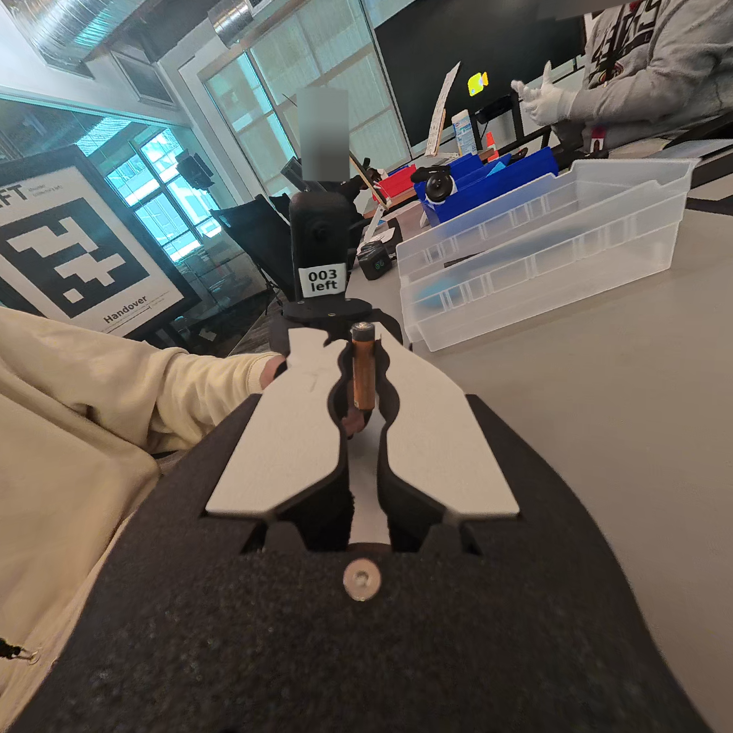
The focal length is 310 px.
### I need the actual distance from the spot at column 630, row 449 to the spot at column 14, row 641, not the on-screen one.
~0.492 m.

### What depth would a depth sensor at the camera report for the spot at column 431, row 144?
~1.996 m.

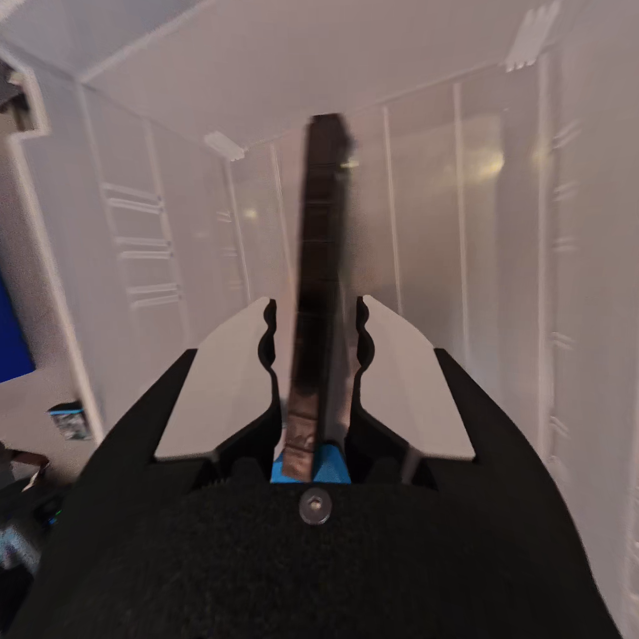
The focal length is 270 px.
### I need the actual distance from the spot at column 483, row 422 to the spot at column 170, row 208, not the on-screen one.
~0.172 m.

### What depth would a depth sensor at the camera report for the spot at column 483, row 422?
~0.068 m.

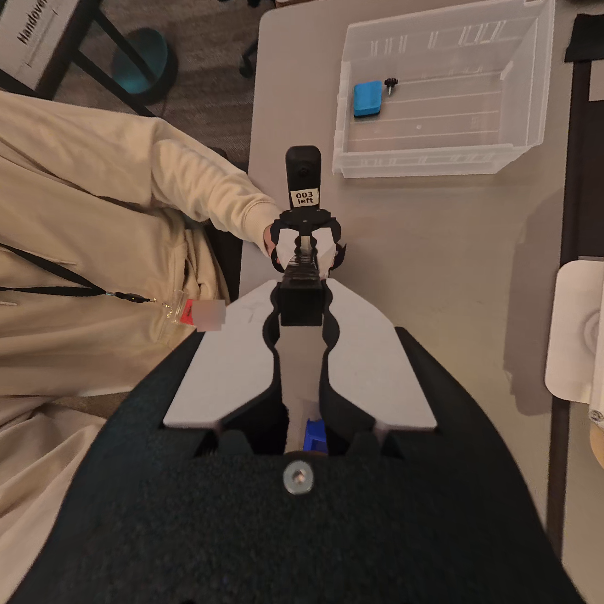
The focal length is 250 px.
### I need the actual distance from the spot at column 355, row 338 to the spot at column 295, row 105, not the on-screen one.
~0.623 m.

### What depth would a depth sensor at the camera report for the spot at column 29, row 517?
~0.276 m.

